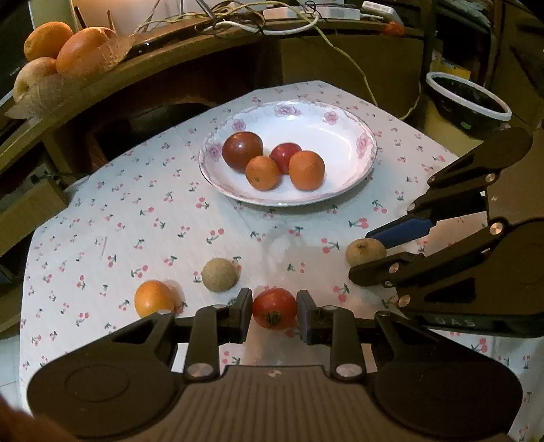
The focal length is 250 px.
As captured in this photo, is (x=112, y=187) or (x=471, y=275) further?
(x=112, y=187)

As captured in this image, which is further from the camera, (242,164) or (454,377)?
(242,164)

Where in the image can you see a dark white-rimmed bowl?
(468, 99)

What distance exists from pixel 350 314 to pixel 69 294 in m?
0.263

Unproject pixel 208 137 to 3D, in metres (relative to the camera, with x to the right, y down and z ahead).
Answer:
(-0.073, -0.108, 0.261)

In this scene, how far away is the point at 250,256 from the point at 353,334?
13.7 centimetres

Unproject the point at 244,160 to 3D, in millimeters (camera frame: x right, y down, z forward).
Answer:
(-28, -72, 235)

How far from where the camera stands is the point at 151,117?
14.99 inches

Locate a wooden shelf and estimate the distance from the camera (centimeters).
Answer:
[143,71], 25.6 centimeters

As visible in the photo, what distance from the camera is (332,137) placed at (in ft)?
0.894

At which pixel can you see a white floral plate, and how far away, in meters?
(343,136), 0.266 meters

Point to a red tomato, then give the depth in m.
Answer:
(273, 307), 0.139 m

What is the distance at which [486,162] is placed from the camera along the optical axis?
0.339 feet

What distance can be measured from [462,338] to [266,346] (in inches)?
5.86

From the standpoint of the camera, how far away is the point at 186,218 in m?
0.238

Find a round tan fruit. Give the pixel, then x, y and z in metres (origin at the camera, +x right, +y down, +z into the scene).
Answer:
(219,273), at (-0.039, 0.028, 0.180)

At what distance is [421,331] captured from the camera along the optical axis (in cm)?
7.7

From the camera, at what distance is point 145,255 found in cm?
21.7

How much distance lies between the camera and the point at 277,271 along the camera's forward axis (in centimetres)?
19.6

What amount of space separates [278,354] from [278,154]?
174mm

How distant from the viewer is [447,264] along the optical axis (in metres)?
0.093

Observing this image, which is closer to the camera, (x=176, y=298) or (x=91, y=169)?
(x=176, y=298)

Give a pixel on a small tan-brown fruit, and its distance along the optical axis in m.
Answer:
(365,251), 0.164 m
